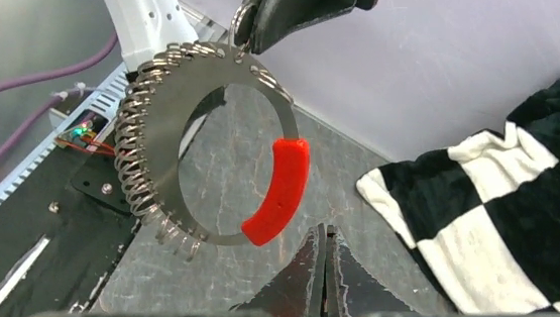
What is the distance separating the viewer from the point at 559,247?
0.520 m

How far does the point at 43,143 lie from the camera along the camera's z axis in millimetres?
493

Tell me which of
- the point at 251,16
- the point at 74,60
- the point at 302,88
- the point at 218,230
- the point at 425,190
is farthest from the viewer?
the point at 302,88

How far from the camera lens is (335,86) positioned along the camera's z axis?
0.789m

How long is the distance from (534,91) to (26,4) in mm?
753

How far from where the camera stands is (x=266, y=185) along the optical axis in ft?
1.983

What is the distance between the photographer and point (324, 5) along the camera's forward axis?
22.4cm

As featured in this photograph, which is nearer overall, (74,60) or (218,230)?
(218,230)

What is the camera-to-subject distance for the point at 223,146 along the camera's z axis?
61.3 cm

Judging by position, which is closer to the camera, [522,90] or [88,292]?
[88,292]

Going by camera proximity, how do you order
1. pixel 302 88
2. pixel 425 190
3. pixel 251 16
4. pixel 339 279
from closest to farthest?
1. pixel 339 279
2. pixel 251 16
3. pixel 425 190
4. pixel 302 88

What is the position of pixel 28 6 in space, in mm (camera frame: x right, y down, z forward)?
(-316, -191, 605)

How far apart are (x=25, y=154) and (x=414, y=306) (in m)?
0.510

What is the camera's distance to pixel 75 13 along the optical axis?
63.6 centimetres

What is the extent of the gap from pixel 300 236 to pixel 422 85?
14.11 inches

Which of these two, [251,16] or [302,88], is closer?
[251,16]

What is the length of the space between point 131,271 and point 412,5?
0.542m

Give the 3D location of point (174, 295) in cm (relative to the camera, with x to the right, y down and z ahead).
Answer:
(-10.8, 14.1, 45.6)

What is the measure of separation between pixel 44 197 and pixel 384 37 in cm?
53.1

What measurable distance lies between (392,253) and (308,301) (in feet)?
1.926

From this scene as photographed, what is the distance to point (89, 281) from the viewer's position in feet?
1.406

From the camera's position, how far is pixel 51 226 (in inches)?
17.40

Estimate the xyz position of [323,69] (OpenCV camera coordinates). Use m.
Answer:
(0.079, -0.156, 0.776)
